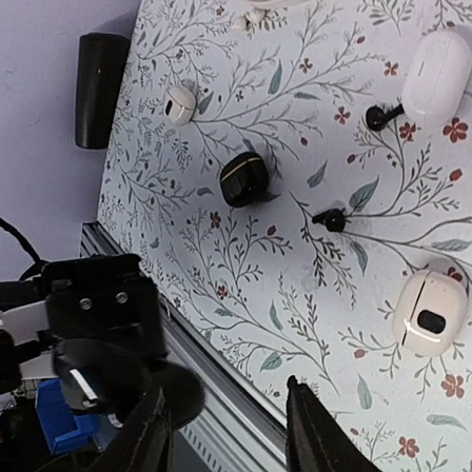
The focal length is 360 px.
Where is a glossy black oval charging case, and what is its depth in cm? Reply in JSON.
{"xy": [243, 177], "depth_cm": 32.1}
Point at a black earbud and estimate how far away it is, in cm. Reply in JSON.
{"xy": [332, 218], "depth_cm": 26.2}
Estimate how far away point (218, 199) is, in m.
0.381
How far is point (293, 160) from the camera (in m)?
0.304
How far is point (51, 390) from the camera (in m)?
0.773
